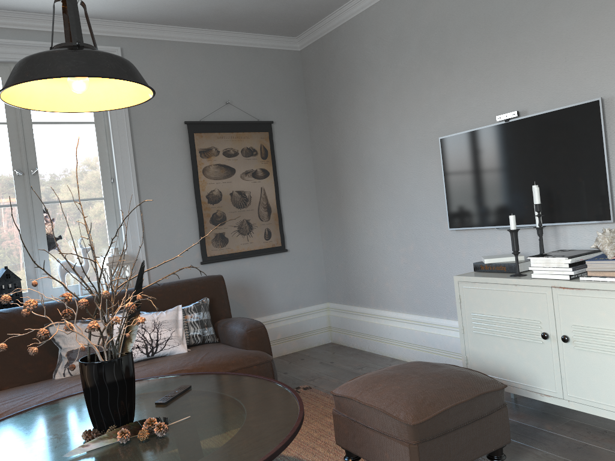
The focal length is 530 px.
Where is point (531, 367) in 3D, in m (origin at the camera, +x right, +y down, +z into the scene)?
(1.05, 0.66, 2.50)

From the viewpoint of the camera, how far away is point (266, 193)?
4.53 metres

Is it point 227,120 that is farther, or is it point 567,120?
point 227,120

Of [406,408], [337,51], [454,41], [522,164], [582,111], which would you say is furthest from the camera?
[337,51]

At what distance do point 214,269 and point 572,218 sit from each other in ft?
8.70

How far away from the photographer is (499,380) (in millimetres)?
2664

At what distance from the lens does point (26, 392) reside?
2678 millimetres

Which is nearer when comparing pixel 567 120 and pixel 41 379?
pixel 567 120

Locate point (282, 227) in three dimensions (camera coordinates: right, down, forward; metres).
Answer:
(-0.22, 0.01, 4.60)

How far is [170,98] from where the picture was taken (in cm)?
417

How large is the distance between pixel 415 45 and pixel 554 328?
6.96 feet

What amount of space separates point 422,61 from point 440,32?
0.23 m

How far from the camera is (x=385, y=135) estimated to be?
396cm

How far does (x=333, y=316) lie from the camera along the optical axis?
4.75 metres

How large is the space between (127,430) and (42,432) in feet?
1.40

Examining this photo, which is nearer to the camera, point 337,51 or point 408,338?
point 408,338

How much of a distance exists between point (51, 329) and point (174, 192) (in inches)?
59.7

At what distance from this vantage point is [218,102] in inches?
172

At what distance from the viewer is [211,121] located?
4.29 m

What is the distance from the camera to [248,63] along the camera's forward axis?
14.9ft

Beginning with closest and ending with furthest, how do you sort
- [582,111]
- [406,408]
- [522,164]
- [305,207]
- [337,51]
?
[406,408]
[582,111]
[522,164]
[337,51]
[305,207]

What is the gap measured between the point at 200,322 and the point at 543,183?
2.18 m

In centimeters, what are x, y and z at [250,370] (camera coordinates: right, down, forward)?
(-32, 80, 298)
